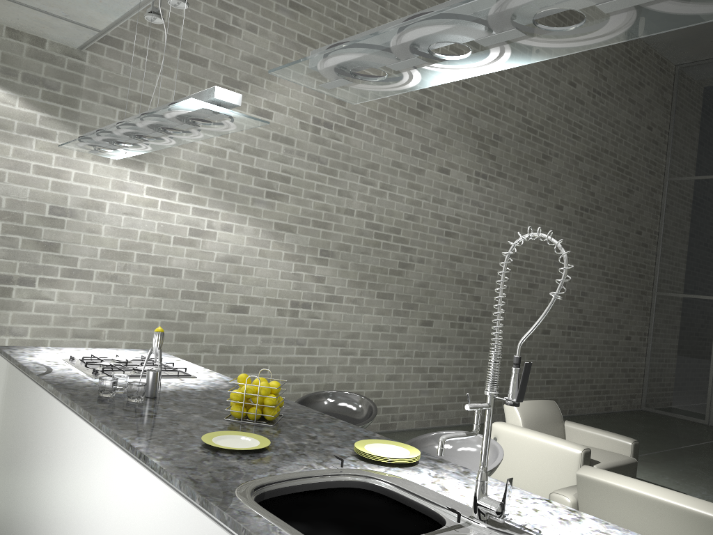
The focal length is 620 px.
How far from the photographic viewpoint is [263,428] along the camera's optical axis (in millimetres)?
2207

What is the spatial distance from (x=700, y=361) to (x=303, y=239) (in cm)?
751

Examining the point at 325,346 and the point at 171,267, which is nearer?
the point at 171,267

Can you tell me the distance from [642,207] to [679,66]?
2676 millimetres

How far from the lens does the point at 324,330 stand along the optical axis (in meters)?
6.06

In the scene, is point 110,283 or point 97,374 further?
point 110,283

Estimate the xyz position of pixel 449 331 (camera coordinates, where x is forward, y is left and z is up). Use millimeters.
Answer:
(7259, -1093, -749)

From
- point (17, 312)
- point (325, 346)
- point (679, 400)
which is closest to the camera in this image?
point (17, 312)

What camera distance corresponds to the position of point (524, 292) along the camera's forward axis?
8195 mm

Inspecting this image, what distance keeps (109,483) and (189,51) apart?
3.97 meters

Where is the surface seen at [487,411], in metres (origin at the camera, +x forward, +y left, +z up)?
(1.56, -0.33, -0.36)

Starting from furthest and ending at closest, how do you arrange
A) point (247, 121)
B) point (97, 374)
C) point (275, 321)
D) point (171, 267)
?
point (275, 321) → point (171, 267) → point (97, 374) → point (247, 121)

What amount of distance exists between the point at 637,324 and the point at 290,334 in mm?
7005

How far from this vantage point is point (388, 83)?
156 cm

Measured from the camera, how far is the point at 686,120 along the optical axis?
414 inches

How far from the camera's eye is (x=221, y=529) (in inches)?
55.1

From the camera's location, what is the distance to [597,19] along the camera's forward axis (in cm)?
109

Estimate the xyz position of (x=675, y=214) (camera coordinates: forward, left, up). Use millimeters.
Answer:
(10484, -5420, 893)

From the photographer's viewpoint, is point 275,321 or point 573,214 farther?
point 573,214

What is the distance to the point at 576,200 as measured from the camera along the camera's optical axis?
8904 mm

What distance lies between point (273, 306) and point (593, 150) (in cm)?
590

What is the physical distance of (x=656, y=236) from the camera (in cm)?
1062

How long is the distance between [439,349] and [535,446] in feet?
7.95
